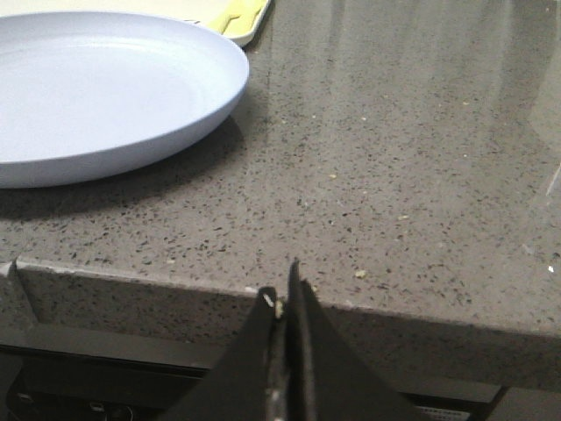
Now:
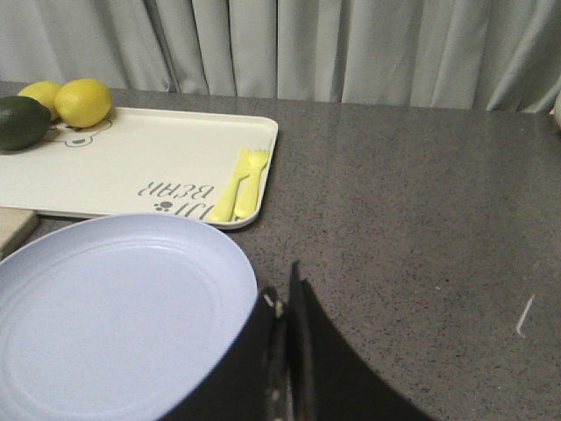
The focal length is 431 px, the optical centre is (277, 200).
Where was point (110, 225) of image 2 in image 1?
[70, 24]
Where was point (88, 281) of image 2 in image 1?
[40, 74]
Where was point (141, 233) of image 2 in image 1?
[109, 38]
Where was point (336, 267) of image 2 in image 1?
[344, 84]
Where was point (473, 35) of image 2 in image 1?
out of view
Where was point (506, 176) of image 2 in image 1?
[534, 36]
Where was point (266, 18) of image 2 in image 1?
out of view
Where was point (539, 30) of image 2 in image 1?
out of view
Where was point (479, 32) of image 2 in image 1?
out of view
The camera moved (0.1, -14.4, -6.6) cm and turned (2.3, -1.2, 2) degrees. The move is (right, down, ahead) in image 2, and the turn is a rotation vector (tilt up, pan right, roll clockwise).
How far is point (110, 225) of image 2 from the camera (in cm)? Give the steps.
Match in image 1: (70, 24)
Lens distortion: small
With the camera's turn undone = (70, 24) rotated by (-2.3, 1.2, -2) degrees = (78, 52)
Parallax in y = 52 - 225 = -173 px
Pixels from centre = 52 - 200 = -148 px
Depth = (focal length · move down - pixels from centre · move ahead) / parallax = (431 · (-14.4) - (-148) · (-6.6)) / (-173) = (-6206.4 - 976.8) / (-173) = -7183.2 / (-173) = 41.5 cm
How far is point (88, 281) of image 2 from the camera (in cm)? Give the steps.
Match in image 1: (40, 74)
Lens distortion: small
With the camera's turn undone = (40, 74) rotated by (-2.3, 1.2, -2) degrees = (50, 102)
Parallax in y = 102 - 281 = -179 px
Pixels from centre = 102 - 200 = -98 px
Depth = (focal length · move down - pixels from centre · move ahead) / parallax = (431 · (-14.4) - (-98) · (-6.6)) / (-179) = (-6206.4 - 646.8) / (-179) = -6853.2 / (-179) = 38.3 cm
